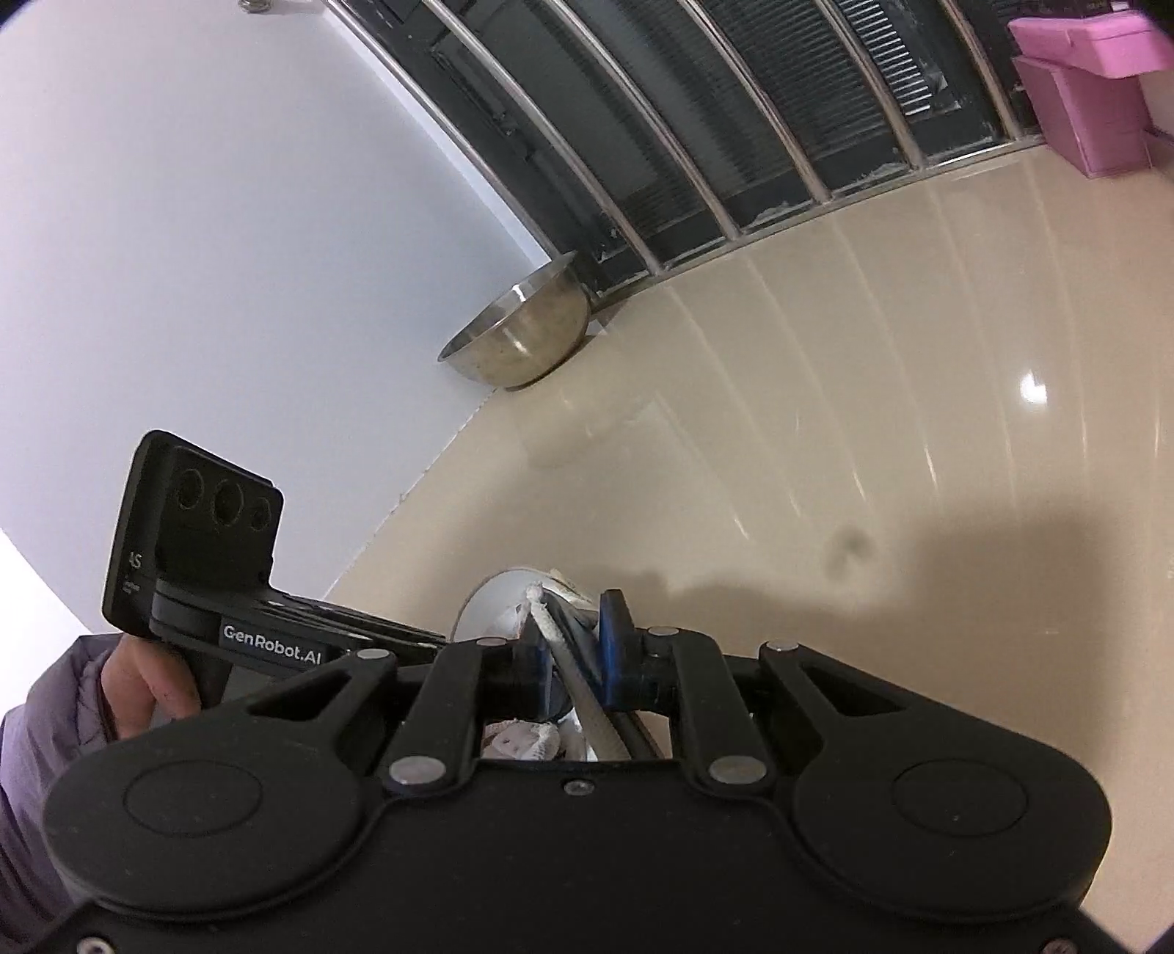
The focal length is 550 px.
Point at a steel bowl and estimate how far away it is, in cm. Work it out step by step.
Pixel: (521, 346)
Edges: (467, 377), (585, 289)
Size in pixels = sqrt((585 - 467)^2 + (377 - 289)^2) = 147 px
Physical size: about 18.2 cm
Depth = focal length * physical size / size in pixels = 550 * 18.2 / 147 = 68.1 cm
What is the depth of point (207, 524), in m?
0.165
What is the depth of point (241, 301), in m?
0.532
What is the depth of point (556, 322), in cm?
61.4
